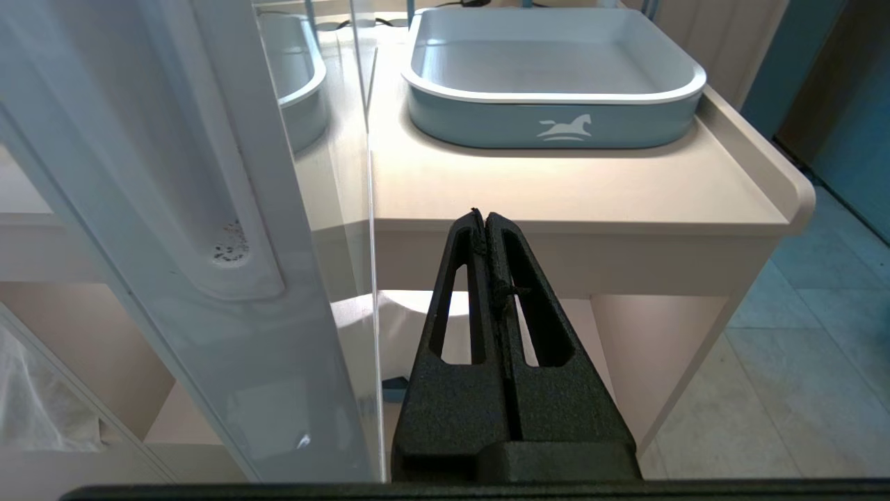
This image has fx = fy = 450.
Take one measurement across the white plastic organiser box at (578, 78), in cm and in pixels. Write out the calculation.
Real size ≈ 32.7 cm
Opposite edges: (405, 78), (705, 78)
Size in the image = 705 − 405 = 300 px
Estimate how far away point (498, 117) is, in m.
0.466
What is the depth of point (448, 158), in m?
0.474
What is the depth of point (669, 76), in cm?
56.4
